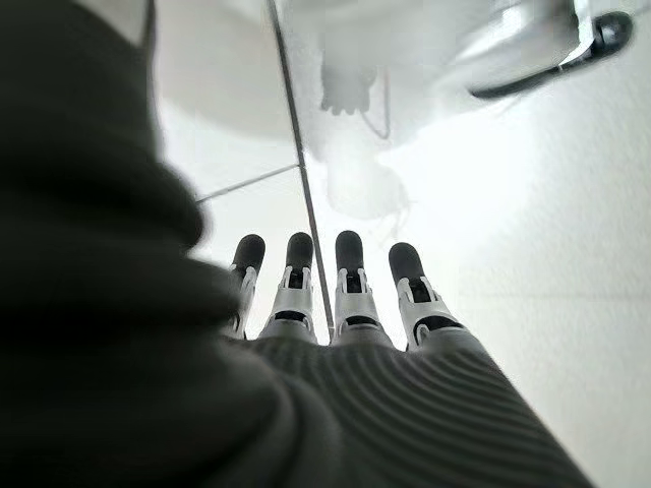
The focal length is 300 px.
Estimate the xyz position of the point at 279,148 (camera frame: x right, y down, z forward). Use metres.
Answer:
(-0.030, -0.150, 0.468)

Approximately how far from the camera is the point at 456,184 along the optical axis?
1.687 ft

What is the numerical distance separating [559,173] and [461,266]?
0.204 metres

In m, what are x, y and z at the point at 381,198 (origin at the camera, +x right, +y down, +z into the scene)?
(0.152, -0.087, 0.556)

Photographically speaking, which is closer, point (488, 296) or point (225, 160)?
point (225, 160)

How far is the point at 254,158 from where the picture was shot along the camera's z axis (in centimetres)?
40.1

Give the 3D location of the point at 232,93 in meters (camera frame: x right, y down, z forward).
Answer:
(-0.079, -0.183, 0.364)

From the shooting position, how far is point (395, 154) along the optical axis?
20.74 inches

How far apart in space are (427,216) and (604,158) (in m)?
0.254

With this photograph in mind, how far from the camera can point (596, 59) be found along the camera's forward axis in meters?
0.404

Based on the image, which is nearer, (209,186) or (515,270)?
(209,186)

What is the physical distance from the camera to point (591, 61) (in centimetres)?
40.7

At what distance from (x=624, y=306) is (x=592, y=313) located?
45mm

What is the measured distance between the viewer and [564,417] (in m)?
0.581

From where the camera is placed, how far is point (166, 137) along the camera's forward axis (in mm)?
268

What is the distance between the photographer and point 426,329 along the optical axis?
0.286ft

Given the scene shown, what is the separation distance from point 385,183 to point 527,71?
0.825 feet

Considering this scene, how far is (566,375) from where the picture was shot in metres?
0.562

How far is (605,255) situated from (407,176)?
336 millimetres

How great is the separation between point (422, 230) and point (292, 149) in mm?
274

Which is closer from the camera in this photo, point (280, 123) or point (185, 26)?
point (185, 26)
